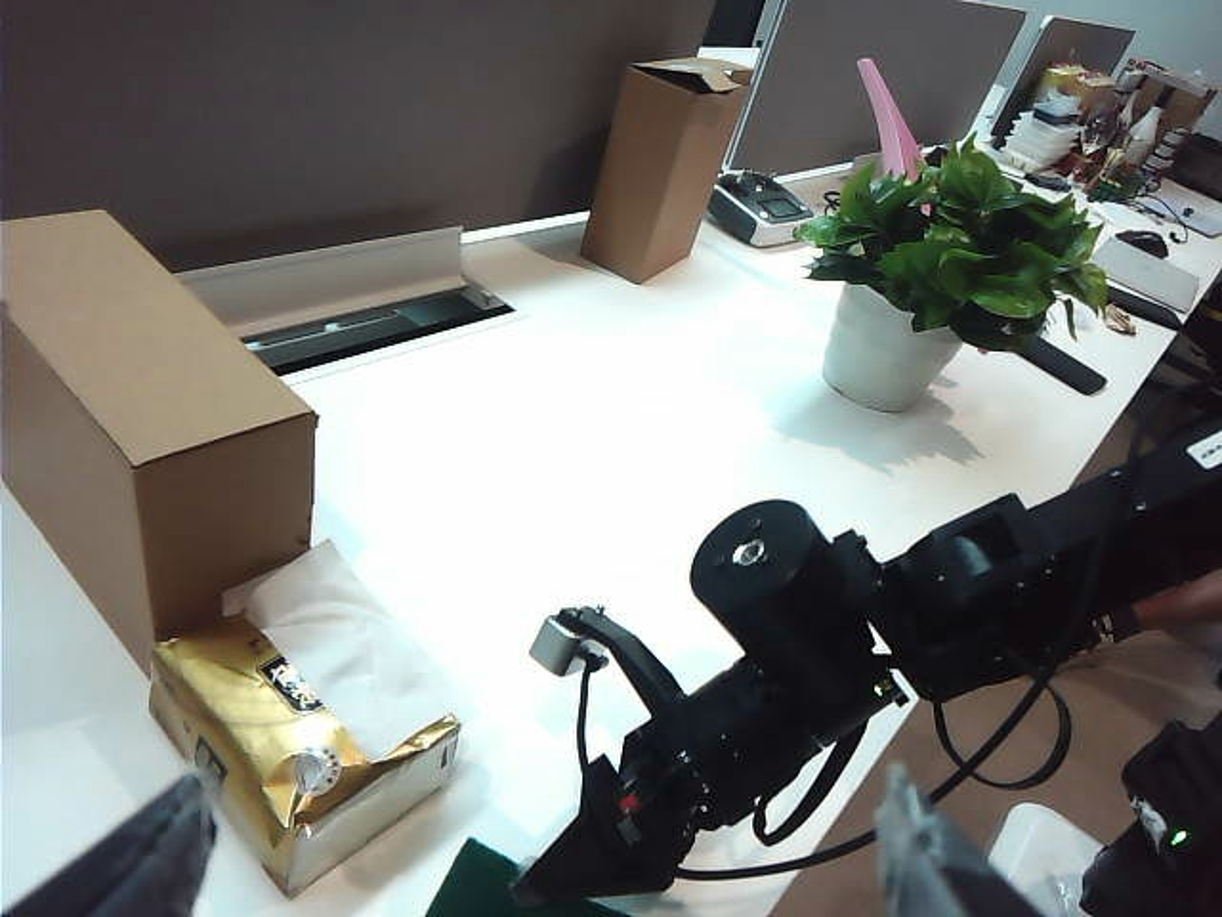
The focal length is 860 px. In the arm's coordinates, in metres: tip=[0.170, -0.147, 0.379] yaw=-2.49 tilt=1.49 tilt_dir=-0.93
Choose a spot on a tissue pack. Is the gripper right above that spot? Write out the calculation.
Tissue pack: at (308, 801)
Spot straight below the gripper: below the image
Gap right in the image ≈ -0.086 m
Gap up in the image ≈ 0.191 m
Image right, in the arm's axes = (cos(yaw), sin(yaw)) = (cos(-2.49), sin(-2.49)) = (-0.795, -0.606)
Image up, in the arm's axes = (-sin(yaw), cos(yaw)) = (0.606, -0.795)
Move = gap right × image right + gap up × image up = -0.086 × (-0.795, -0.606) + 0.191 × (0.606, -0.795) = (0.184, -0.100) m
Target = tip + move = (0.170, -0.147) + (0.184, -0.100) = (0.354, -0.247) m
Distance to move = √(0.184² + (-0.100)²) = 0.209 m
Lined up (within 0.02 m)? 0.209 ≥ 0.02, so no
